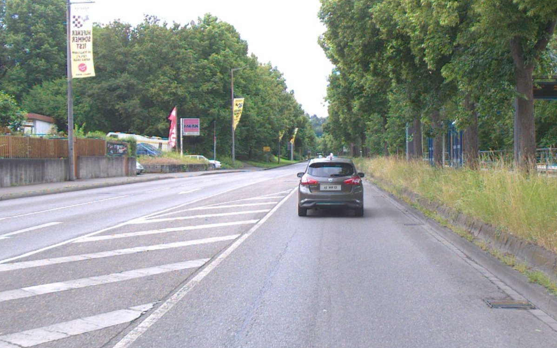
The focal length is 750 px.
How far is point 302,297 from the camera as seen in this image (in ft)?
26.9

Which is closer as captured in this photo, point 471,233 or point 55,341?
point 55,341

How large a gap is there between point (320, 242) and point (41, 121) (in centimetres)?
7149

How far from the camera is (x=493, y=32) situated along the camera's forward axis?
14.9 m

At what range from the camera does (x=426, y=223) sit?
17.7 meters

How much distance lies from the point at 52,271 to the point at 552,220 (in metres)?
6.56

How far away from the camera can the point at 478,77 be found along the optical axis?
1966 centimetres

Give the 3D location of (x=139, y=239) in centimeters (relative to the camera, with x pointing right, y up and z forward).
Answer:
(-254, -116, 1417)

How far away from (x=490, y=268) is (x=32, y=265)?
21.0ft

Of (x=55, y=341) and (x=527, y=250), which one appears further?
(x=527, y=250)

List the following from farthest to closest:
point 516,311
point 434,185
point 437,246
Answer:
point 434,185, point 437,246, point 516,311

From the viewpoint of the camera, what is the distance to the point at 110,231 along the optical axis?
1555cm

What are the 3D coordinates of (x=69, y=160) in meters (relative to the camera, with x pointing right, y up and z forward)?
(-10.68, 0.66, 39.79)

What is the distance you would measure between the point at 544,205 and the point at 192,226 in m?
8.63

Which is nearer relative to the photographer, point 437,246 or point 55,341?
point 55,341

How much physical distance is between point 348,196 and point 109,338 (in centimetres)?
1297

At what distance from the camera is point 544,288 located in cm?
798

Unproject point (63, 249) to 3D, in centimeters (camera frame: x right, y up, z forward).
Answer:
(-345, -117, 1254)

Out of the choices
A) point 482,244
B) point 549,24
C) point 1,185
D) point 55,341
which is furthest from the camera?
point 1,185

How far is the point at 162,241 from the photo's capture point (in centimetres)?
1394

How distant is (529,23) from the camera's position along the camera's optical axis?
53.7 ft

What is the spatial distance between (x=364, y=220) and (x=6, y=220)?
8.52m

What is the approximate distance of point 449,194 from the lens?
17.8m
